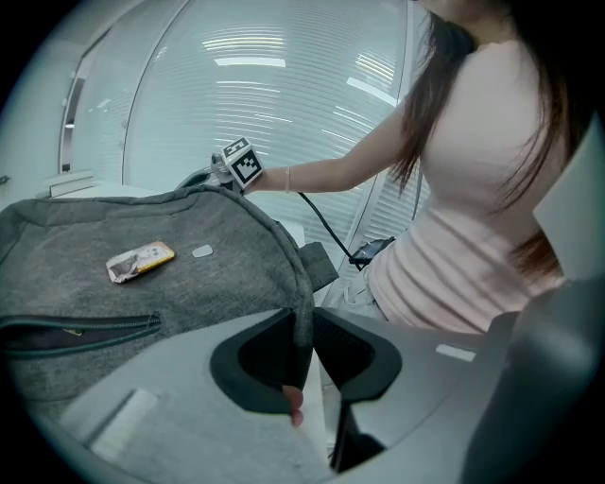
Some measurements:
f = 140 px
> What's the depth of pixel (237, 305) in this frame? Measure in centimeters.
It's roughly 11.6 cm from the lens.
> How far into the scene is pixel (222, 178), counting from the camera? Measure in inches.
9.6 in or so.
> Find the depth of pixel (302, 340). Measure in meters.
Estimated at 0.094 m.
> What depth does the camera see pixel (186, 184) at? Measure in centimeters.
23.4 cm, roughly.
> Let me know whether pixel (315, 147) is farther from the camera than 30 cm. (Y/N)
Y
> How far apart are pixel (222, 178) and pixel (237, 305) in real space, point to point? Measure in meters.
I'd say 0.240 m.
